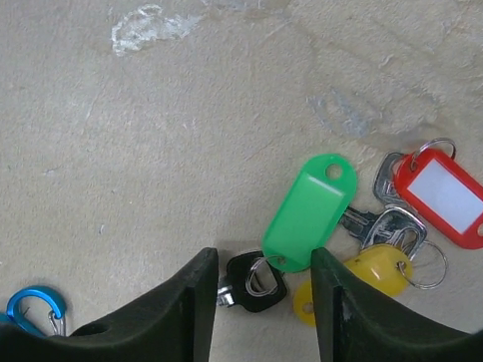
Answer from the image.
On the horizontal axis of the image, the yellow tag at pixel [374, 264] is positioned relative to the gripper on the right.
The vertical direction in the picture that takes the green tag at pixel [321, 193] to the yellow tag at pixel [374, 264] is down.
To place the red tag at pixel [432, 183] at the green tag at pixel [321, 193], the robot would have to move it horizontally to the left in the image.
Vertical direction in the photo, the red tag at pixel [432, 183] to the yellow tag at pixel [374, 264]: down.
